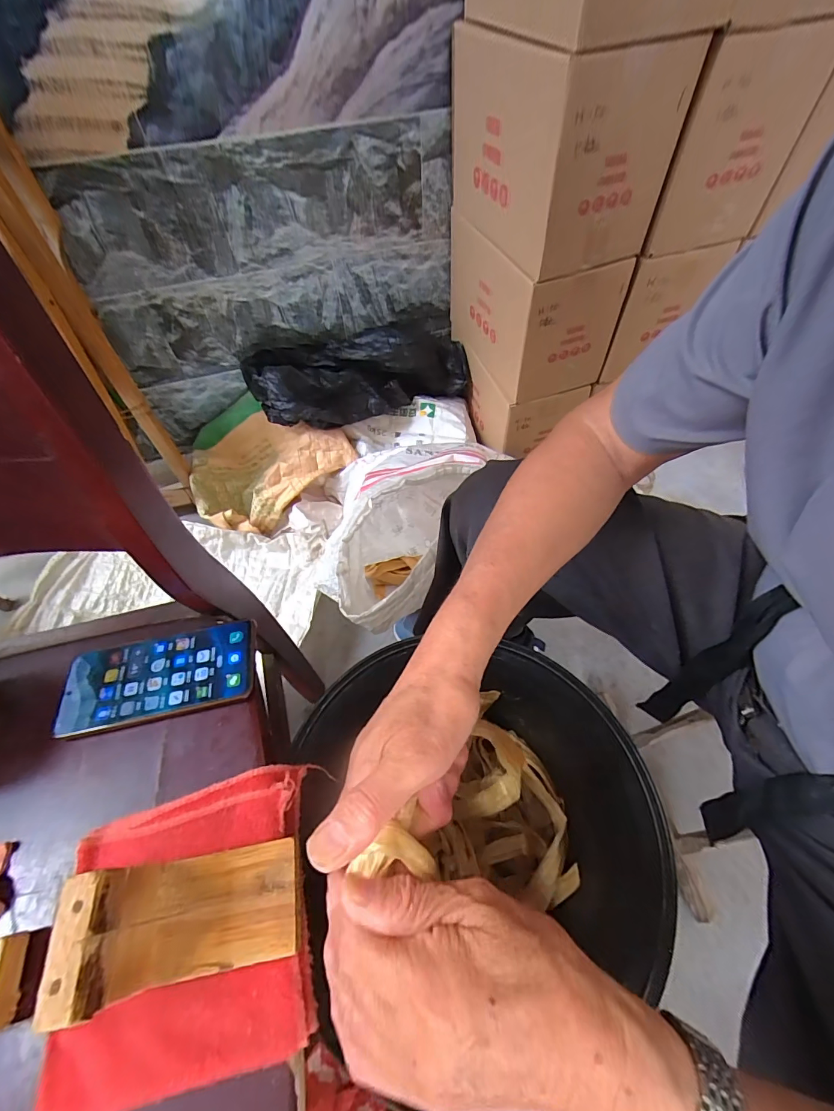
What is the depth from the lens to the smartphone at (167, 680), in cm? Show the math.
Opposite edges: (60, 699), (254, 657)
Real size across the line of sight ≈ 17.8 cm
Size in the image = sqrt((254 - 60)^2 + (699 - 657)^2) = 198 px
Focal length ≈ 410 px
Distance = focal length * real size / size in the image = 410 * 17.8 / 198 = 36.9 cm
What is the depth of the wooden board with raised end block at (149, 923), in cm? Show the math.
Opposite edges: (45, 960), (297, 880)
Real size across the line of sight ≈ 15.4 cm
Size in the image = sqrt((297 - 45)^2 + (960 - 880)^2) = 264 px
Distance = focal length * real size / size in the image = 410 * 15.4 / 264 = 23.9 cm
